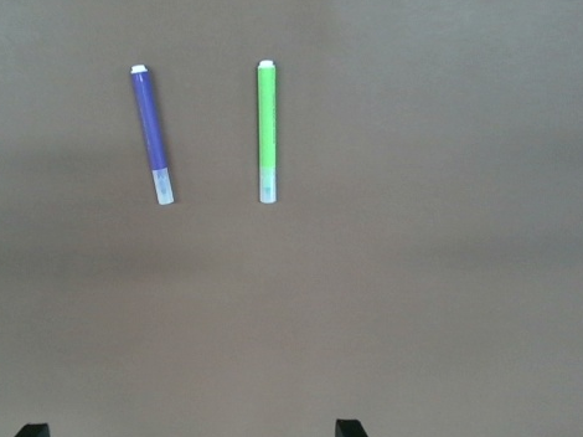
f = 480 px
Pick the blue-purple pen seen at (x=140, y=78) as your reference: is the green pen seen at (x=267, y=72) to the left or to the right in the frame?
right

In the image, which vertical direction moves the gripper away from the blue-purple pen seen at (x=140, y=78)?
down

